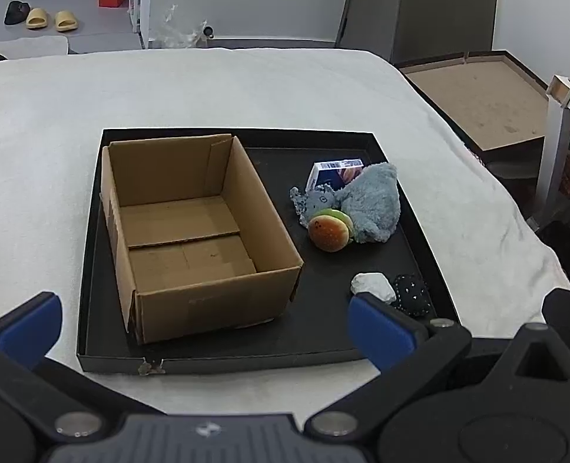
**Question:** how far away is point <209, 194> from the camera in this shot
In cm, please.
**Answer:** 48.2

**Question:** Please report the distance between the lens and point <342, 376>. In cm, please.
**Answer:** 39.5

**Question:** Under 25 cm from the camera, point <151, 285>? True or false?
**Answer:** false

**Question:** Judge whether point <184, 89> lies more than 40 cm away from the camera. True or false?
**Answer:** true

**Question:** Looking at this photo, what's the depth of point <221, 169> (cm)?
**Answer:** 46.5

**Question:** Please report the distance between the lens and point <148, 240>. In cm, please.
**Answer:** 42.9

